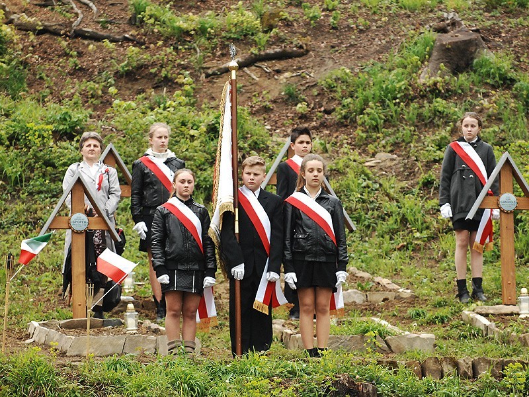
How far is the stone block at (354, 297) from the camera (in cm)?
2098.4
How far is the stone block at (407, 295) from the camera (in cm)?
2103.1
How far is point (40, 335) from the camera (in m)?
17.266
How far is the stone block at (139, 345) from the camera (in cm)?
1601.6
